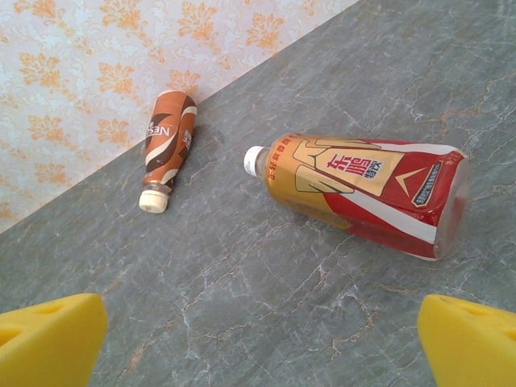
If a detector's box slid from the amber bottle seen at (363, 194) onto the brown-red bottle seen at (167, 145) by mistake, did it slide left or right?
left
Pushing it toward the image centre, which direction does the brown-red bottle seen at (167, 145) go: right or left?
right
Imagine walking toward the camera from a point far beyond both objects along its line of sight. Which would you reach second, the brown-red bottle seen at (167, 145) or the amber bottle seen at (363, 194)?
the amber bottle
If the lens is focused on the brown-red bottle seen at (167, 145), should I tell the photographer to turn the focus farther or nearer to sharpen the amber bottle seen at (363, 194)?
nearer
